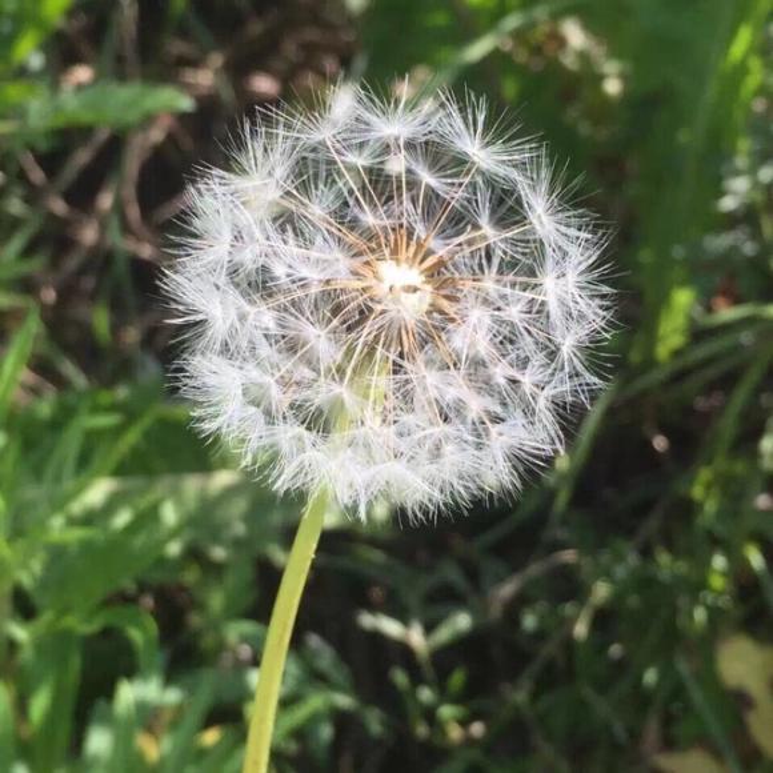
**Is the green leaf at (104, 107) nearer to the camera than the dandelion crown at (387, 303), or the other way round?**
The dandelion crown, by the look of it.

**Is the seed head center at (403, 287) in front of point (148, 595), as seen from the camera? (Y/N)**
Y

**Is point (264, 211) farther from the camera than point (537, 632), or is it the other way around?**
Probably point (537, 632).

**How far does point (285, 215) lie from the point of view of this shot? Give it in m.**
Roughly 0.222 m.

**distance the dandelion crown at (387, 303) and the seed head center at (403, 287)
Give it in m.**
The distance is about 0.003 m.

